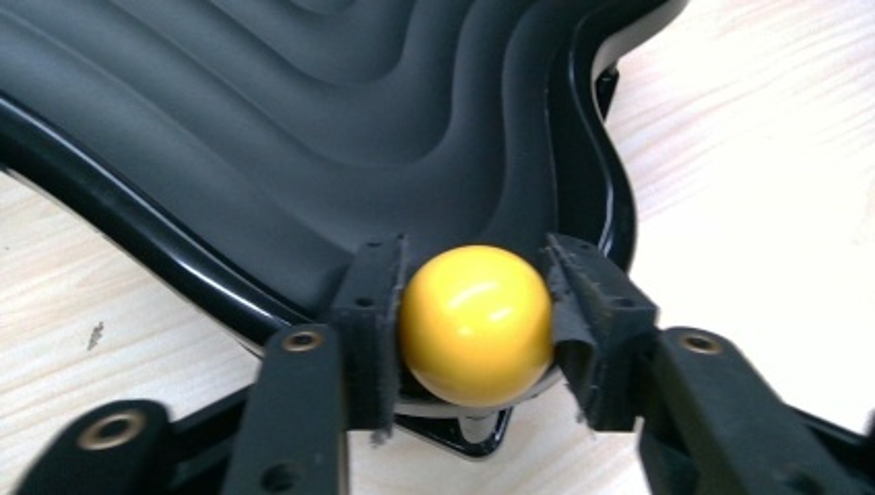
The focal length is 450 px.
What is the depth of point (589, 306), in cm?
8.1
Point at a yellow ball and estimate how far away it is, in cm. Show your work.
Pixel: (475, 337)
Edges: (471, 246), (478, 407)
Size in the image = √((478 - 471)² + (407 - 246)²) = 161 px
Real size ≈ 3.1 cm
Depth = focal length × real size / size in the image = 450 × 3.1 / 161 = 8.7 cm
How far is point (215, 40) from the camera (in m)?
0.131
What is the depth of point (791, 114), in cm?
29.1
